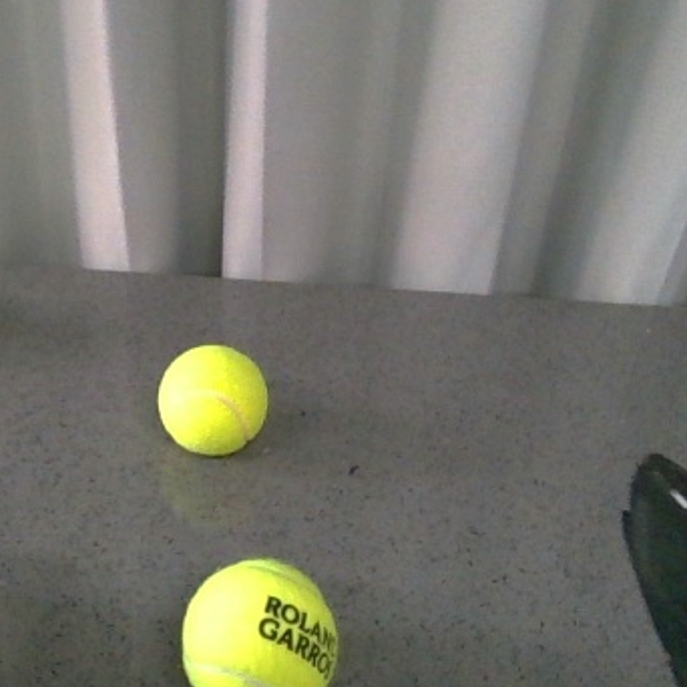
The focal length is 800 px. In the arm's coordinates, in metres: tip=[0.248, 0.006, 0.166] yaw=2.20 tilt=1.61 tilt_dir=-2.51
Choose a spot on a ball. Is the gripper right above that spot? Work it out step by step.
Ball: pixel (262, 641)
Going straight down, the gripper lands: below the picture
Error right in the picture: about 0.001 m
Error up in the picture: about 0.144 m
Picture right, in the arm's axes = (cos(yaw), sin(yaw)) = (cos(2.20), sin(2.20)) = (-0.589, 0.808)
Picture up, in the arm's axes = (-sin(yaw), cos(yaw)) = (-0.808, -0.589)
Move = error right * picture right + error up * picture up = 0.001 * (-0.589, 0.808) + 0.144 * (-0.808, -0.589) = (-0.117, -0.084) m
New position = tip + move = (0.248, 0.006) + (-0.117, -0.084) = (0.131, -0.078) m
Length of the move = sqrt((-0.117)^2 + (-0.084)^2) = 0.144 m
Lined up (within 0.02 m)? 0.144 >= 0.02, so no
